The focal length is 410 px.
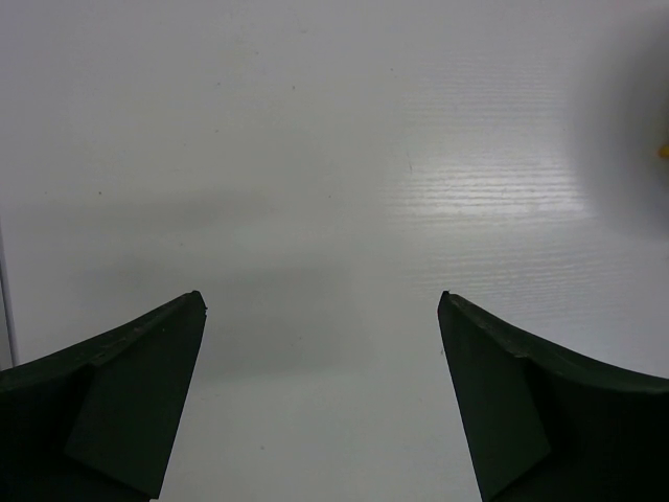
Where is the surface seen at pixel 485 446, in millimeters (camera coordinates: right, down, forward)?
(38, 50, 105)

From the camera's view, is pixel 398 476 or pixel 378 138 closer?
pixel 378 138

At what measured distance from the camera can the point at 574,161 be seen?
0.275 meters

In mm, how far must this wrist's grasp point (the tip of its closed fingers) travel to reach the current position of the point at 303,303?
138

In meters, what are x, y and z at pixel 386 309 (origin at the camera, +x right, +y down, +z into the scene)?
(0.033, 0.040, 0.285)

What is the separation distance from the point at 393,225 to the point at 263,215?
0.089 meters

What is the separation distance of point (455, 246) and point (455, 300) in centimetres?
15.5

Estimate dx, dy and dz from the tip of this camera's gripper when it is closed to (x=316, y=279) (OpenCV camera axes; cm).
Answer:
(-0.9, 0.1, 13.4)

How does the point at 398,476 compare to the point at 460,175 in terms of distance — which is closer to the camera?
the point at 460,175

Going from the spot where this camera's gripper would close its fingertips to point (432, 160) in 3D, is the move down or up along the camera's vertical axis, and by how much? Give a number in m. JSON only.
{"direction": "up", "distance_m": 0.080}

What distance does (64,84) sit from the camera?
272 mm

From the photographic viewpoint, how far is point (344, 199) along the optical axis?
0.913 feet

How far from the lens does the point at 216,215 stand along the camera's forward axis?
28.0 centimetres

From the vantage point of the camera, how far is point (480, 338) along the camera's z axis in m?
0.107

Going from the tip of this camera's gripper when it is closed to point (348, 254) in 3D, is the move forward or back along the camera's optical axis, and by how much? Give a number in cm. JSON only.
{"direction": "forward", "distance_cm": 13.3}

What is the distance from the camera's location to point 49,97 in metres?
0.273

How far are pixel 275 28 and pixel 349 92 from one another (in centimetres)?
6.4

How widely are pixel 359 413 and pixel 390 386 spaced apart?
3.0cm

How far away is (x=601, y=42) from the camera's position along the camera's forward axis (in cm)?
26.8

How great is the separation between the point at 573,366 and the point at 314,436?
0.822ft

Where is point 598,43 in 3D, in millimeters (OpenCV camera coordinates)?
(172, -137, 268)

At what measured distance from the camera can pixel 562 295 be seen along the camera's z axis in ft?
0.930

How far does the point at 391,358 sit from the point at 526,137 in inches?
6.95

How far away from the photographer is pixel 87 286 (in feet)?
0.935
